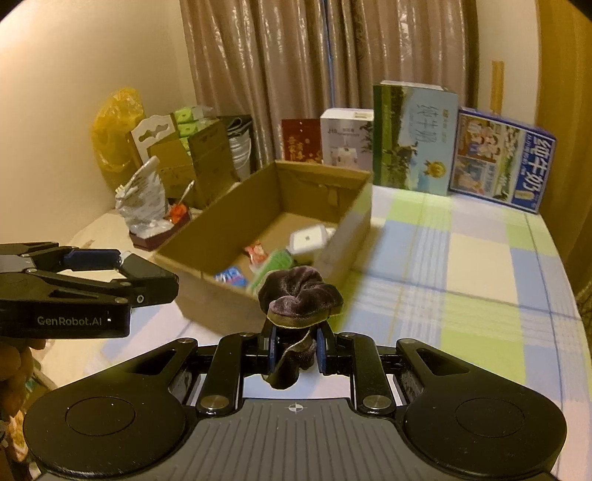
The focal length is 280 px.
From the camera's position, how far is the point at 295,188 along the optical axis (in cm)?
57.6

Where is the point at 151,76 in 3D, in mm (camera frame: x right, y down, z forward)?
(-986, -1225, 1408)

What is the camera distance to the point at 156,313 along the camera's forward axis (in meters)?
0.433

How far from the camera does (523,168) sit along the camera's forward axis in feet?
1.624

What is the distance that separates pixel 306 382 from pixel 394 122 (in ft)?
1.877

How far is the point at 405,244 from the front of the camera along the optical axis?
511 mm

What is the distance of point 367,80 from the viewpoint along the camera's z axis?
49.79 inches

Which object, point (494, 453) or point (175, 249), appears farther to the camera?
point (175, 249)

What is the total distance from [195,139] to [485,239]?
1200 mm

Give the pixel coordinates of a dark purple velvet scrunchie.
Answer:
(298, 292)

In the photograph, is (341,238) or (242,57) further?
(242,57)

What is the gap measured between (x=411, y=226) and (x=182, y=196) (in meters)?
1.024

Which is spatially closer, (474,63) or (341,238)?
(341,238)

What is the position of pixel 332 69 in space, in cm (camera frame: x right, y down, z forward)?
(20.4, -103.0, 126.8)

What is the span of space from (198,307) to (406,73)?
4.816ft

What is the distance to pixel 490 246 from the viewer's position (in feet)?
1.554

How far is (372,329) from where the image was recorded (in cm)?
37.8

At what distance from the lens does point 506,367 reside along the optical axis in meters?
0.284
